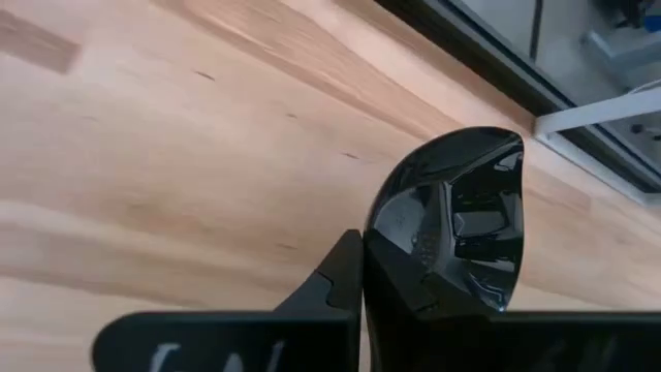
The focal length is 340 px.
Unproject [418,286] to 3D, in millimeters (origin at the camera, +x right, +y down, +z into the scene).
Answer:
(17, 20, 67)

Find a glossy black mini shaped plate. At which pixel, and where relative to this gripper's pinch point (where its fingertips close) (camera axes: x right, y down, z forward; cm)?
(454, 208), offset (3.6, -1.2, 1.8)

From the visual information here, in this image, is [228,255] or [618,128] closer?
[228,255]

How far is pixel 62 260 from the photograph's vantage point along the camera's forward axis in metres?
0.110

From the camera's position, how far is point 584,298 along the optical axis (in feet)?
0.903

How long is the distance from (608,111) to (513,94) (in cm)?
5.9

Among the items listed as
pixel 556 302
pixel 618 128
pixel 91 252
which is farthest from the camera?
pixel 618 128

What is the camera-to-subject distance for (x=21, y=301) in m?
0.104

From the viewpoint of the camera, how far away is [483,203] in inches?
5.11

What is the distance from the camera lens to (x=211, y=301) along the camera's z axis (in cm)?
13.2

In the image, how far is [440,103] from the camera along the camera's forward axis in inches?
8.13

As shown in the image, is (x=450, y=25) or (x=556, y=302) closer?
(x=450, y=25)

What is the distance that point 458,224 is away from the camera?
0.417ft

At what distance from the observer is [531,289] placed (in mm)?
240

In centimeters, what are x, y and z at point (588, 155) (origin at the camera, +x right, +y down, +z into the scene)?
(22.3, -3.0, 29.0)

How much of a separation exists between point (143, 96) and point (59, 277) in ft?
0.225

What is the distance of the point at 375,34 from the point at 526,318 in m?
0.178

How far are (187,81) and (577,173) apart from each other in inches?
12.18
